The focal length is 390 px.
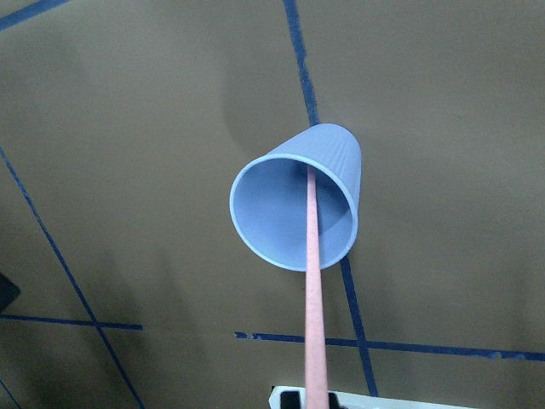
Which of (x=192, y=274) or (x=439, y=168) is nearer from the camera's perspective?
(x=439, y=168)

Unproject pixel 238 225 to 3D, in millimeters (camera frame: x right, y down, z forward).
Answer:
(-23, 15, 262)

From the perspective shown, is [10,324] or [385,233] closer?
[385,233]

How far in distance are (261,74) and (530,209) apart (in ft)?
0.759

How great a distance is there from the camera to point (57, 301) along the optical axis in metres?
0.589

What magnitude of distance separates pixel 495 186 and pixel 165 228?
32.4 cm

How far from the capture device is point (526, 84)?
0.852ft

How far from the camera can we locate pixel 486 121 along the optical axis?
0.278 metres

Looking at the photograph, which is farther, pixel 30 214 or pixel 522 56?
pixel 30 214

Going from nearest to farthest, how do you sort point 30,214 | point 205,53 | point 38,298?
1. point 205,53
2. point 30,214
3. point 38,298

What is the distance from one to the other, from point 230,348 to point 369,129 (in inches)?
13.11

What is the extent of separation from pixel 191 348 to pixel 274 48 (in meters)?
0.400

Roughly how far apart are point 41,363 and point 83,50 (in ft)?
1.957

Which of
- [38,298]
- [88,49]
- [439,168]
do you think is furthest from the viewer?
[38,298]

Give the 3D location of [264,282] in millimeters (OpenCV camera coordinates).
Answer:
(-10, 85, 424)

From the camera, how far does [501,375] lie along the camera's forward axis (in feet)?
1.219

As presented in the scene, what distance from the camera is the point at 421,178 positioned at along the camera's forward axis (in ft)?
1.026

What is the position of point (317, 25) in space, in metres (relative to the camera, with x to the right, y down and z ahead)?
(0.032, -0.130, 0.288)

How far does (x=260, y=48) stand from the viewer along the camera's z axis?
0.310 meters

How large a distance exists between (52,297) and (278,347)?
0.361 m

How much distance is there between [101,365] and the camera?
63.0 centimetres

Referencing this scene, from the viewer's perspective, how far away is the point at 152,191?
1.378 ft

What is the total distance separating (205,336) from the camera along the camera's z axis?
1.653ft
